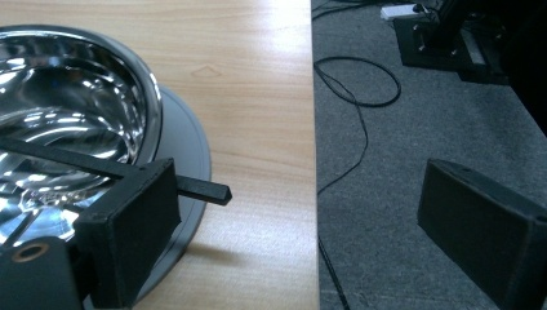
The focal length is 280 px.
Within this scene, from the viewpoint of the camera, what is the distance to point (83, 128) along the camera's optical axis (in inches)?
6.18

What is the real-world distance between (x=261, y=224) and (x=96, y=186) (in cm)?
8.8

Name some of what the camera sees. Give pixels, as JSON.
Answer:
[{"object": "loose cable", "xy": [358, 83]}]

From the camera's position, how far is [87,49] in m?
0.144

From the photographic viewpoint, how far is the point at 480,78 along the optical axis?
3.831 ft

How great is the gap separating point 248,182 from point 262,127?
0.041 metres

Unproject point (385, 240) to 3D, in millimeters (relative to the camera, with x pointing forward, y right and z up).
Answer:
(810, 328, -247)

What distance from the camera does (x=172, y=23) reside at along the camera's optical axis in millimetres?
230

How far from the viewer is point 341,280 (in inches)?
29.66

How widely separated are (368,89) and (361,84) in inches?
1.33

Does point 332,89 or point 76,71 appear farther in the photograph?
point 332,89

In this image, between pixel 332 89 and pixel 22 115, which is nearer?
pixel 22 115

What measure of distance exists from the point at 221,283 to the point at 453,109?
121.3 cm

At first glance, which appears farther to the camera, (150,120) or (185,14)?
(185,14)

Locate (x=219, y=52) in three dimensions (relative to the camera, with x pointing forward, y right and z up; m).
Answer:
(0.217, -0.041, 0.080)

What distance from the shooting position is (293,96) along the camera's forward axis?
19.9cm

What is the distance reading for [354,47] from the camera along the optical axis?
1.221 metres

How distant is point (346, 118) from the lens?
3.370 ft
